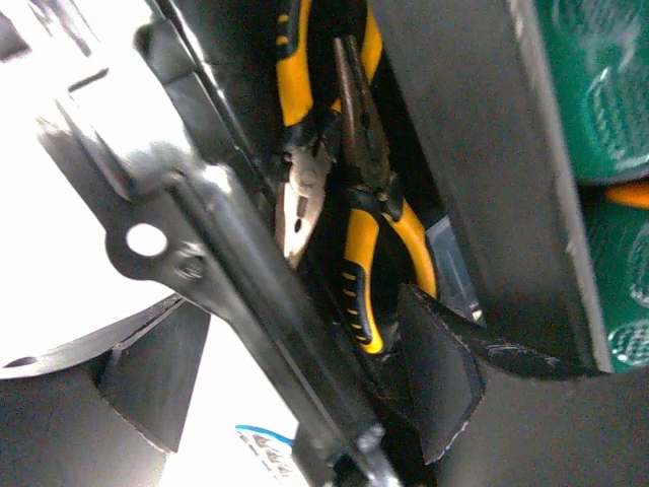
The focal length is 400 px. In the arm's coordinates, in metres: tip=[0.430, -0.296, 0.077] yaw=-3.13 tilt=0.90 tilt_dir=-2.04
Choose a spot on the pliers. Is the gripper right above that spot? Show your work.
Pliers: pixel (375, 192)
Spot straight below the gripper: (302, 292)
Error right in the picture: about 0.005 m
Error up in the picture: about 0.037 m
Picture right, in the arm's axes = (cos(yaw), sin(yaw)) = (cos(-3.13), sin(-3.13)) = (-1.000, -0.012)
Picture up, in the arm's axes = (-sin(yaw), cos(yaw)) = (0.012, -1.000)
Move = error right * picture right + error up * picture up = 0.005 * (-1.000, -0.012) + 0.037 * (0.012, -1.000) = (-0.005, -0.037) m
Target = tip + move = (0.430, -0.296) + (-0.005, -0.037) = (0.425, -0.333) m
Distance to move = sqrt((-0.005)^2 + (-0.037)^2) = 0.037 m
Lined up (within 0.02 m)? 0.037 >= 0.02, so no
